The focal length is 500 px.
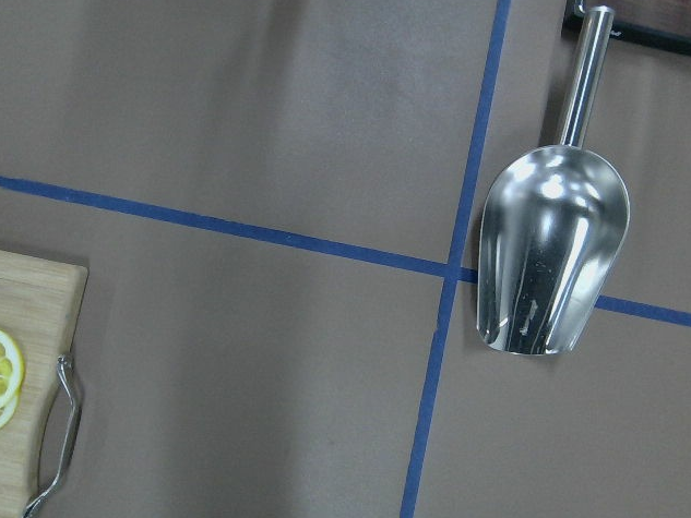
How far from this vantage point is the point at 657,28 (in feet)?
1.229

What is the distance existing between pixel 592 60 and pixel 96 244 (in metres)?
0.369

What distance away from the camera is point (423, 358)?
370 mm

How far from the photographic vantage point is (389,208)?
375mm

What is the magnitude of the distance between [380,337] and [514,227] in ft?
0.402

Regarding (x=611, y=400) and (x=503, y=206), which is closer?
(x=503, y=206)

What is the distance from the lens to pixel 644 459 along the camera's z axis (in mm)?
370

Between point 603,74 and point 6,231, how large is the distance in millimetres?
461

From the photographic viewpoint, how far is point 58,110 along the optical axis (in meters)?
0.373

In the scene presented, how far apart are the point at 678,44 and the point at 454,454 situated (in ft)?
1.150

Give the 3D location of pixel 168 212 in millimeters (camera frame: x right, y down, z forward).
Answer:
(-130, -35, 371)

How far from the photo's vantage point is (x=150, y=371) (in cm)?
36.5

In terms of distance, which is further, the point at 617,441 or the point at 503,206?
the point at 617,441

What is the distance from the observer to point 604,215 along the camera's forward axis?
333 mm

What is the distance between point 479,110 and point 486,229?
9.7cm

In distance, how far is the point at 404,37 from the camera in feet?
1.255

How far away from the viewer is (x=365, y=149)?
377mm

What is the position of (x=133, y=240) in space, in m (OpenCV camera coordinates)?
(-0.155, -0.014, 0.370)

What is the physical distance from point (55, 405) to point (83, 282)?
89 mm

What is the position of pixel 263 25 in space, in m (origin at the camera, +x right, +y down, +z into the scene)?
(-0.062, -0.176, 0.380)
